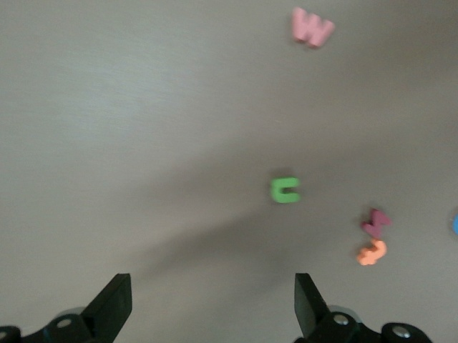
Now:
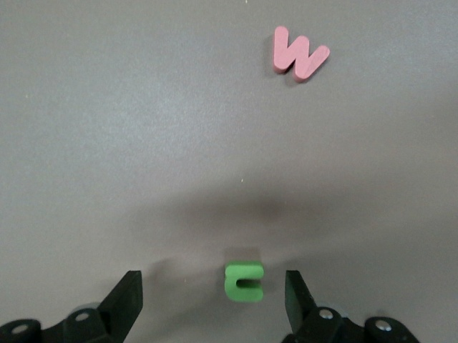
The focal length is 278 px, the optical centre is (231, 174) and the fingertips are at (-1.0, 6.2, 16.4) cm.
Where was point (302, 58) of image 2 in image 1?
[315, 31]
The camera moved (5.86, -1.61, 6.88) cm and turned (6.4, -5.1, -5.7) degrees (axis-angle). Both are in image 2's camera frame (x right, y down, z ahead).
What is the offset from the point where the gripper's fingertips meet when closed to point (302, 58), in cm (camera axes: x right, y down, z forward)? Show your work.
Same point in image 1: (315, 31)
Lens distortion: small
With the camera's turn undone = (315, 31) rotated by (-6.4, 5.1, 5.7) degrees = (350, 74)
Parallax in x = 350 - 302 = 48 px
Pixels from centre = 350 - 231 = 119 px
Depth = (focal length * move right - pixels from centre * move ahead) / parallax = (278 * 5.86 - 119 * 6.88) / 48 = (1629.08 - 818.72) / 48 = 810.36 / 48 = 16.9 cm
Right of the camera = (x - centre x) * depth / focal length = (302 - 231) * 16.9 / 278 = 4.3 cm
Down from the camera = (y - centre y) * depth / focal length = (58 - 174) * 16.9 / 278 = -7.1 cm
Offset = (right, down, depth) - fingertips = (4.3, -7.1, 16.9) - (-1.0, 6.2, 16.4) = (5.3, -13.3, 0.5) cm
Between the fingers? no
